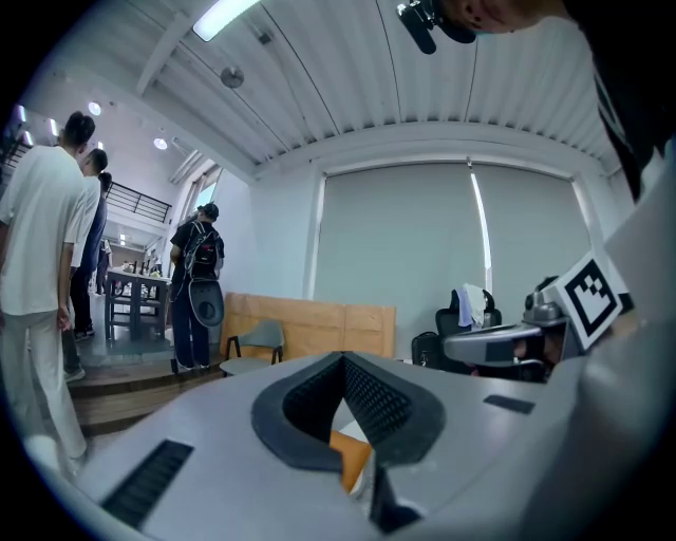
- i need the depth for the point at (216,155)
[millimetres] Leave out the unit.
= 1449
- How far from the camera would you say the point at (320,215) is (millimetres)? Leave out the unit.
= 1791
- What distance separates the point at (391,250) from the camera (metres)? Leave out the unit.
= 1.472
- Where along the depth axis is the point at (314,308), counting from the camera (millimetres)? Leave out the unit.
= 1374
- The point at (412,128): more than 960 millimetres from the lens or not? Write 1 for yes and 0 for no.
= 1
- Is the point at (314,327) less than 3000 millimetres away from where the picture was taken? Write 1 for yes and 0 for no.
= 1
